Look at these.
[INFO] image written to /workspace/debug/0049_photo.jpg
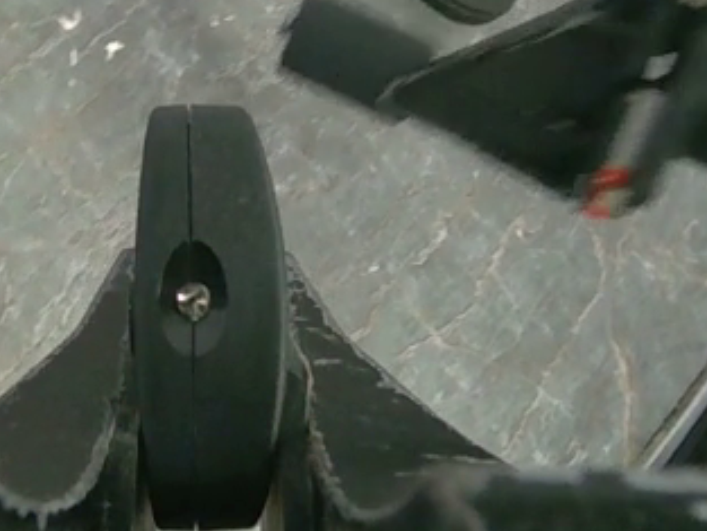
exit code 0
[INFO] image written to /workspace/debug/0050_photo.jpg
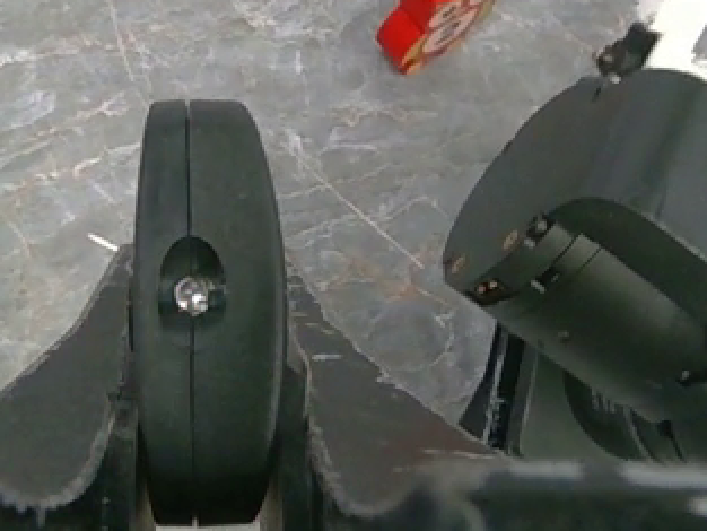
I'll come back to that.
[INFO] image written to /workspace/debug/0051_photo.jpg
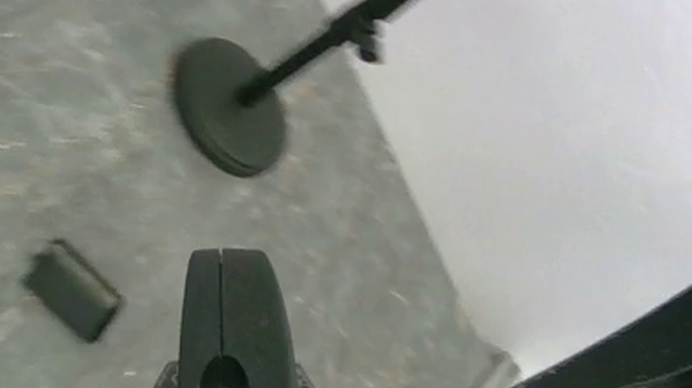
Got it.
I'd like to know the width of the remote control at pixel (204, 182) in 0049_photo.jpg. The width across the remote control at pixel (204, 182) in 0049_photo.jpg works out to 1.4 cm.
